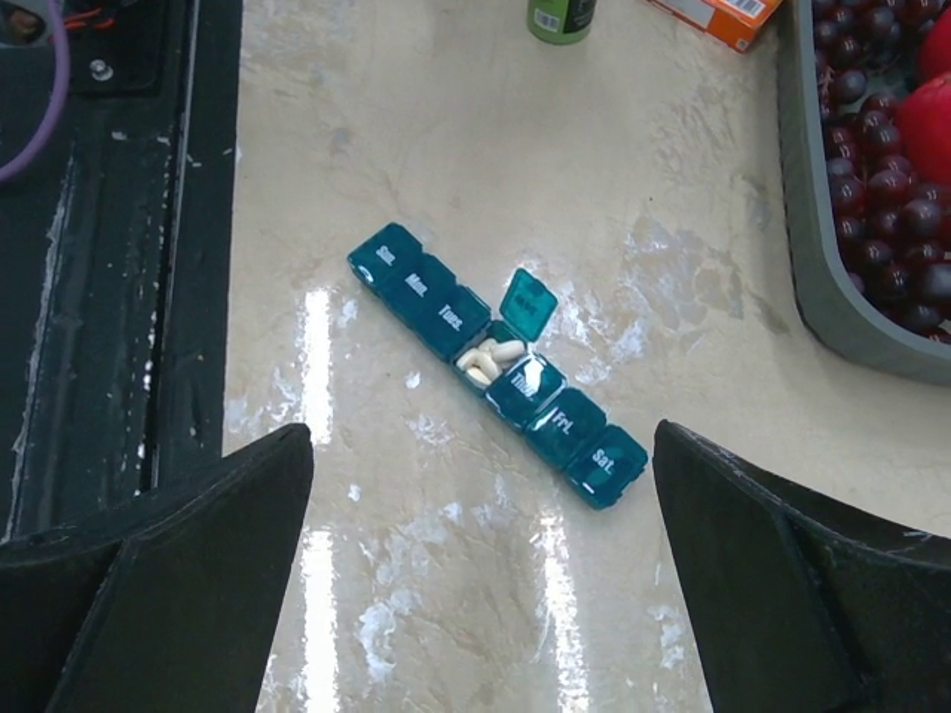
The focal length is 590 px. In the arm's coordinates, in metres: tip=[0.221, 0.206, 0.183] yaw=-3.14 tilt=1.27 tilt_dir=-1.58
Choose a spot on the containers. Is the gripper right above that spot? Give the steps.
Containers: at (498, 364)
Spot straight below the gripper: (470, 523)
Gap right in the picture: about 0.014 m
Gap up in the picture: about 0.084 m
Picture right, in the arm's axes = (cos(yaw), sin(yaw)) = (cos(-3.14), sin(-3.14)) = (-1.000, -0.002)
Picture up, in the arm's axes = (-sin(yaw), cos(yaw)) = (0.002, -1.000)
Move = gap right * picture right + gap up * picture up = 0.014 * (-1.000, -0.002) + 0.084 * (0.002, -1.000) = (-0.014, -0.084) m
Target = tip + move = (0.221, 0.206) + (-0.014, -0.084) = (0.207, 0.122) m
Length of the move = sqrt((-0.014)^2 + (-0.084)^2) = 0.085 m
Lined up (within 0.02 m)? 0.085 >= 0.02, so no
